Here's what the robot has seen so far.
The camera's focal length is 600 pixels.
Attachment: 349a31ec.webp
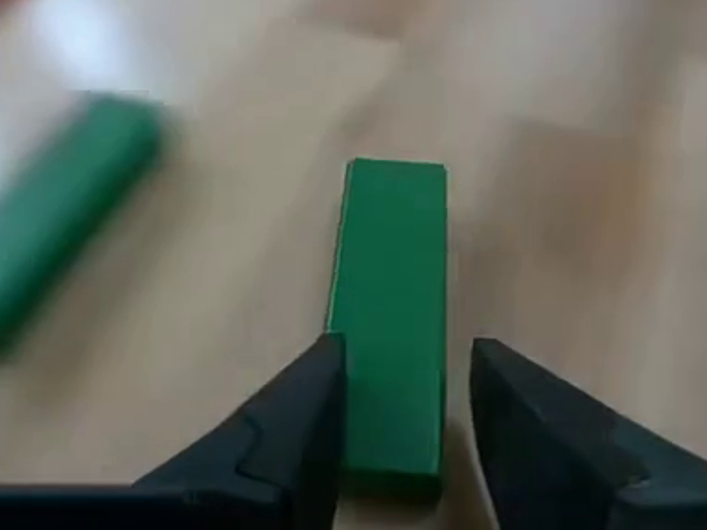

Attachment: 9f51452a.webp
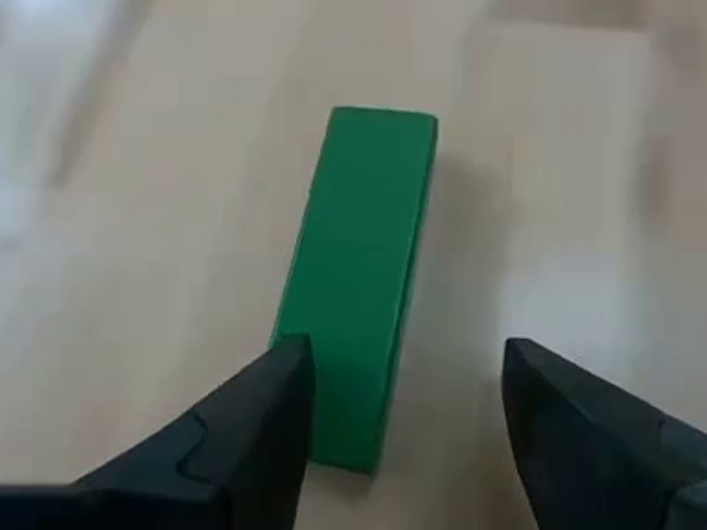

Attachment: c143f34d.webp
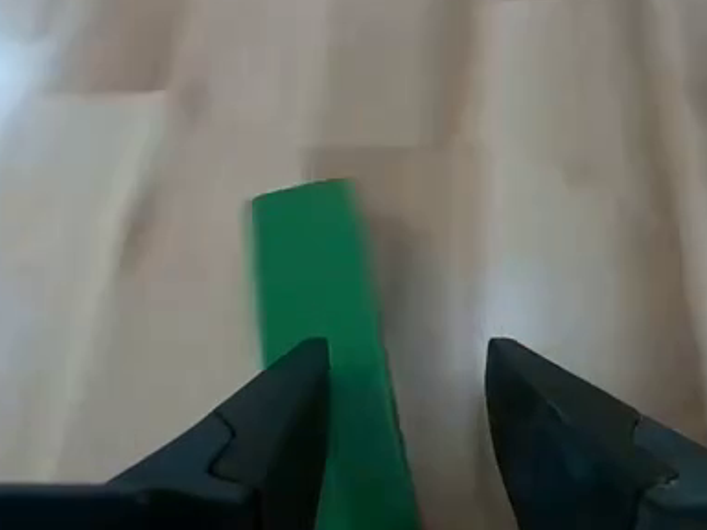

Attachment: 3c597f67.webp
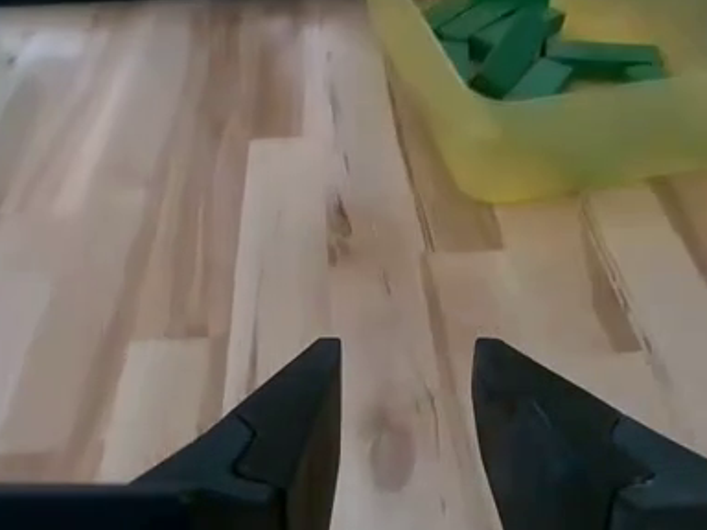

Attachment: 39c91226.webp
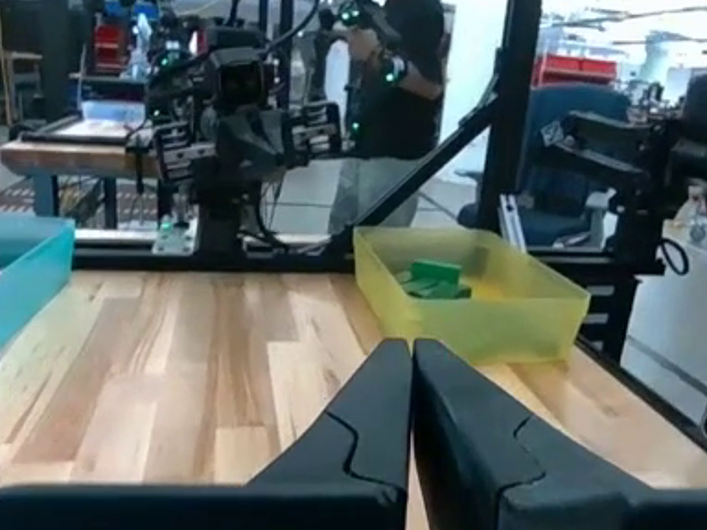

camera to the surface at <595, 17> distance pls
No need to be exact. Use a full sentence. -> Measured from the camera, the surface at <595, 17> is 460 cm away.
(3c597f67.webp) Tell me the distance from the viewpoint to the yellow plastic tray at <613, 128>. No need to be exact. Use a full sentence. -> From the lens, the yellow plastic tray at <613, 128> is about 30 cm away.
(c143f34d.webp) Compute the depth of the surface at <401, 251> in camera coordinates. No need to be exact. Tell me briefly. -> The surface at <401, 251> sits 14 cm from the camera.
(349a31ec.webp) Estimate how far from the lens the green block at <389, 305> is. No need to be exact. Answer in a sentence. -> The distance from the camera to the green block at <389, 305> comes out to 10 cm.
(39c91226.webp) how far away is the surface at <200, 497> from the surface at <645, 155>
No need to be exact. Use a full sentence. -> The surface at <645, 155> and the surface at <200, 497> are 87 cm apart.
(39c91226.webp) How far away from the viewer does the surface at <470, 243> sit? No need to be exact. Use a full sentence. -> Measured from the camera, the surface at <470, 243> is 80 cm away.
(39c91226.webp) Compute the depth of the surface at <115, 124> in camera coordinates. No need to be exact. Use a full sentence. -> The estimated depth of the surface at <115, 124> from the camera is 219 cm.
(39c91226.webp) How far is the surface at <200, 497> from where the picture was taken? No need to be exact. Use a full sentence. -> The camera is separated from the surface at <200, 497> by 4 cm.
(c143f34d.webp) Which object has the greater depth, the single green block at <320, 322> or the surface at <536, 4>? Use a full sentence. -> Of the single green block at <320, 322> and the surface at <536, 4>, the more distant from the viewpoint is the surface at <536, 4>.
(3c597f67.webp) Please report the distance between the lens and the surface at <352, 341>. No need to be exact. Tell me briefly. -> The depth at the surface at <352, 341> is 26 cm.
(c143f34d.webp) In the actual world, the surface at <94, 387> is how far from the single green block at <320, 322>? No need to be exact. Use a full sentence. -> The single green block at <320, 322> lies at a distance from the surface at <94, 387> of about 6 cm.
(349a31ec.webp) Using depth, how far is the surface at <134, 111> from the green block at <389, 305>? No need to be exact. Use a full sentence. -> The distance of the surface at <134, 111> from the green block at <389, 305> is about 7 cm.
